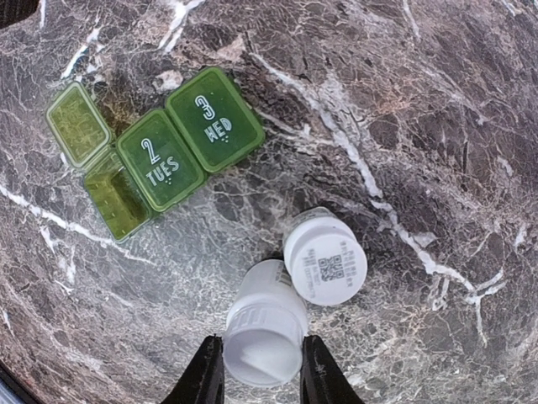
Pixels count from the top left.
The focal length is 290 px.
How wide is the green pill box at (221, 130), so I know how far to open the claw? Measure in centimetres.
2.8 cm.
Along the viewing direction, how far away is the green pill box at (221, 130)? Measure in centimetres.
11.1 cm.
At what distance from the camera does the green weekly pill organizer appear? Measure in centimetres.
11.6 cm.
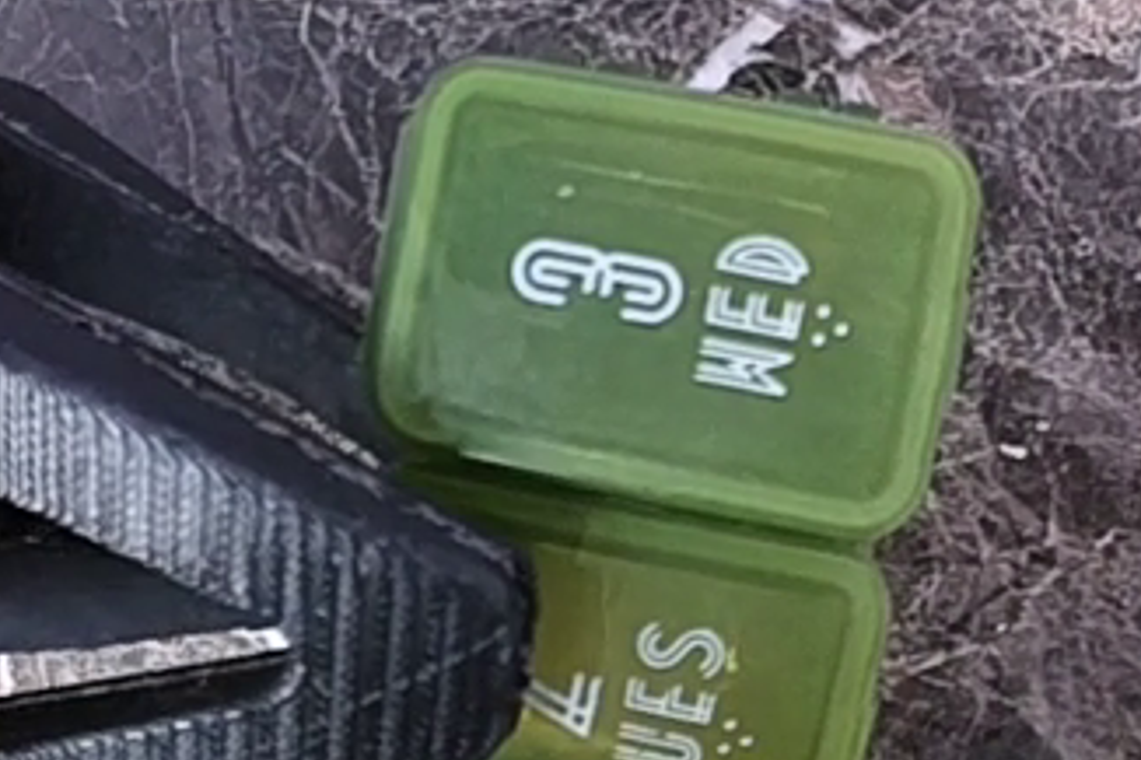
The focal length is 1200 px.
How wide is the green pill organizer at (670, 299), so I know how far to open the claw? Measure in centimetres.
2.8 cm.
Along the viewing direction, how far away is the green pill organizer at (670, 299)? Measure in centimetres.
8.0 cm.
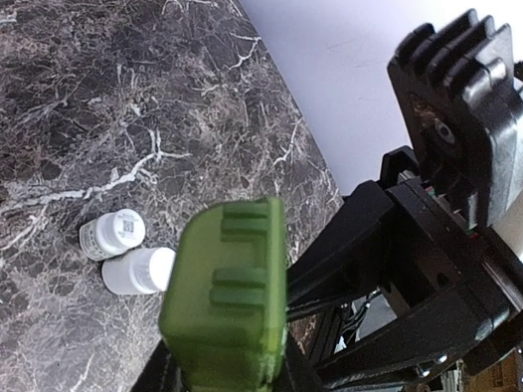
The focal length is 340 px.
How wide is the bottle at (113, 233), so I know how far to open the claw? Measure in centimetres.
2.7 cm.
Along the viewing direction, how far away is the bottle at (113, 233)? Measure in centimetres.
20.4 cm.
